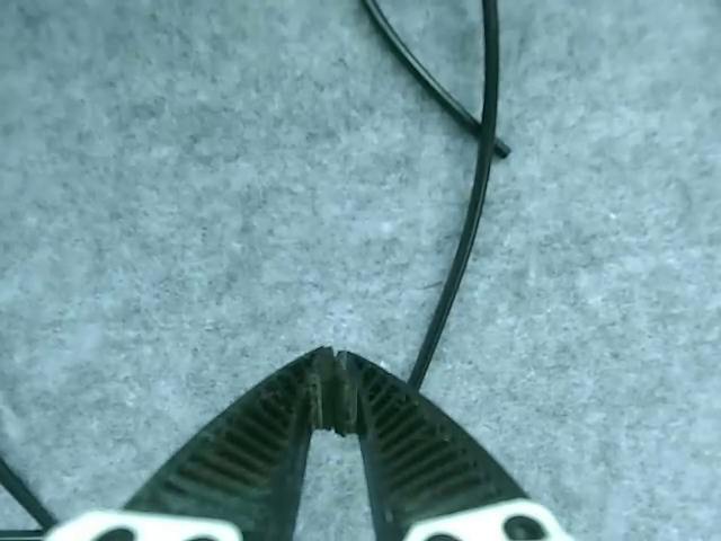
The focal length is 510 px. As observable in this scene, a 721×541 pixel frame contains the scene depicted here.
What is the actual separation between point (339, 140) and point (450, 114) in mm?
30

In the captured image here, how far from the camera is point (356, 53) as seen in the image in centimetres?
13.1

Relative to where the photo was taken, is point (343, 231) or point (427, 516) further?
point (343, 231)

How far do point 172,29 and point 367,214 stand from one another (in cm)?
6.9

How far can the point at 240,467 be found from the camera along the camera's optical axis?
87 millimetres

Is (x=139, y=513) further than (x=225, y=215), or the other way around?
(x=225, y=215)

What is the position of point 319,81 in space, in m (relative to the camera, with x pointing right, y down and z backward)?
(-0.014, -0.049, -0.133)

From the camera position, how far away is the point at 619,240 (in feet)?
0.447

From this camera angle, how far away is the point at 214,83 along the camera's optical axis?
0.134 meters

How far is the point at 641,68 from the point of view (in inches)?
5.05

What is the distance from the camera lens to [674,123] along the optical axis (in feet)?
0.428

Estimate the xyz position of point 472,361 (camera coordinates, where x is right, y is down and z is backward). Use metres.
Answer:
(0.028, 0.026, -0.144)

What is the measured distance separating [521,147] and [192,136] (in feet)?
0.287

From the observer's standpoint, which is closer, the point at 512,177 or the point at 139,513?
the point at 139,513

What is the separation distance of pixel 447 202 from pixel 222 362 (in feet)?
0.258

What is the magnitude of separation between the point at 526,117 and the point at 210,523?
0.376 feet

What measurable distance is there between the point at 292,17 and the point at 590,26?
0.075 meters

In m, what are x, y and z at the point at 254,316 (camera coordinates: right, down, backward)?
(-0.034, 0.013, -0.144)

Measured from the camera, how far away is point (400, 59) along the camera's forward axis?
12.9 centimetres

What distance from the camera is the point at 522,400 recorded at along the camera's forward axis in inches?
5.73

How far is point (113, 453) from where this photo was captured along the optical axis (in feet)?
0.506
